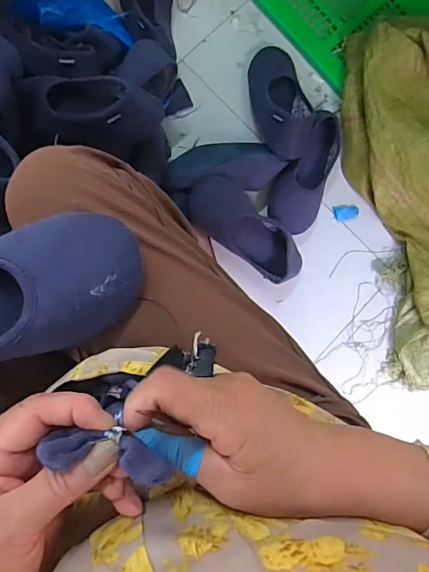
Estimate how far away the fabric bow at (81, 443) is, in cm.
22.4
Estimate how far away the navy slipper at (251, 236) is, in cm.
78.7
